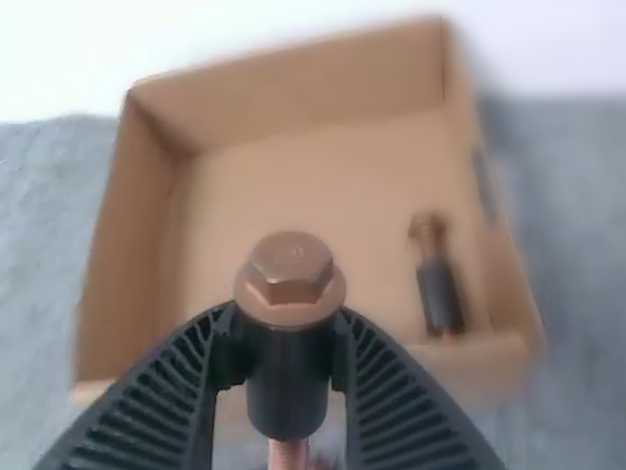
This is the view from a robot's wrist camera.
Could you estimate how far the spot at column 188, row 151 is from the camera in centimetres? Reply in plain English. Estimated at 38.8 centimetres.
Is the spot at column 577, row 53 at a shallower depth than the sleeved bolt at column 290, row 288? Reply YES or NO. NO
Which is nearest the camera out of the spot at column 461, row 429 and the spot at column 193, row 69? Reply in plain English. The spot at column 461, row 429.
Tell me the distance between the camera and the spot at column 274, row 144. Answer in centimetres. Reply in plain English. Somewhere near 38.1 centimetres.
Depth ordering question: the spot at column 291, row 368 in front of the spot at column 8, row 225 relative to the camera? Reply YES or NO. YES
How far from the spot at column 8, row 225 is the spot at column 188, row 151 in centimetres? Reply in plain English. Around 14.2 centimetres.
